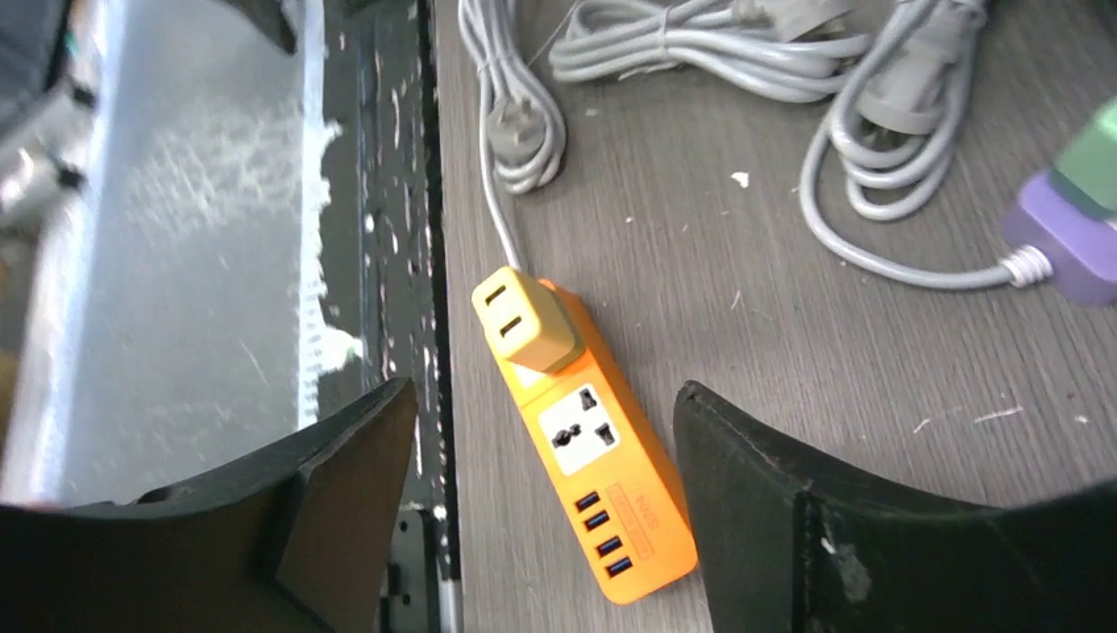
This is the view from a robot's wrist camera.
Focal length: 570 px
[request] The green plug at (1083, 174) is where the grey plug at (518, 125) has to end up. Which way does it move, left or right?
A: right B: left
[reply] A: right
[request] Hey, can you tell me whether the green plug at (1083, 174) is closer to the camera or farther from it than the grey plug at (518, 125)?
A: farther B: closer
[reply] B: closer
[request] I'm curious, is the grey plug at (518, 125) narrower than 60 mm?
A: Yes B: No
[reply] A: Yes
